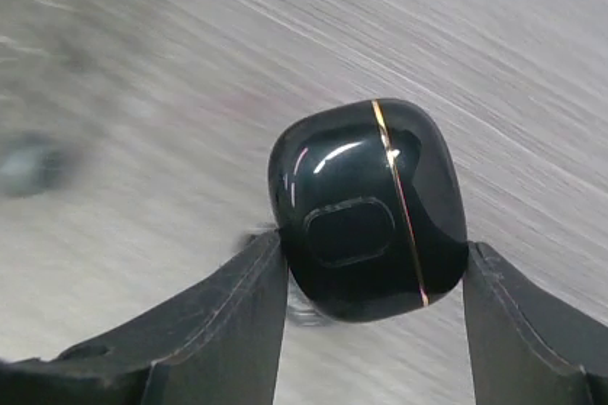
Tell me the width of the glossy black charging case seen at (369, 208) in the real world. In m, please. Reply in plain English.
For the glossy black charging case seen at (369, 208), the width is 0.043 m.
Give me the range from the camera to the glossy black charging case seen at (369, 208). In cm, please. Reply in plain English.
The range from the camera to the glossy black charging case seen at (369, 208) is 12.7 cm.
